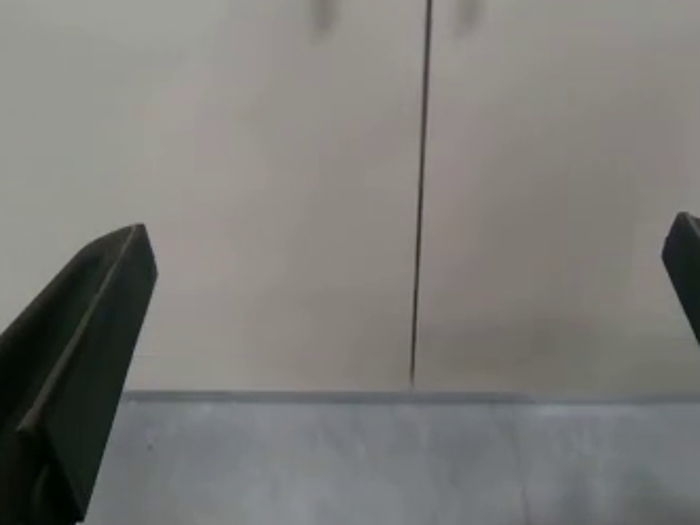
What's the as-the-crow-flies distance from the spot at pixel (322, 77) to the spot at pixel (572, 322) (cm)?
~33.7 centimeters
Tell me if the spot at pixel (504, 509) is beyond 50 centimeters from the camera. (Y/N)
Y
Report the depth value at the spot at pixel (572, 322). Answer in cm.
~61.4 centimeters
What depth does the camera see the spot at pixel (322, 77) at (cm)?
~41.9 centimeters
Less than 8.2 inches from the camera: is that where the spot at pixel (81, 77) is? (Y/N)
N
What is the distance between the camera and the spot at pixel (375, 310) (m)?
~0.608 meters
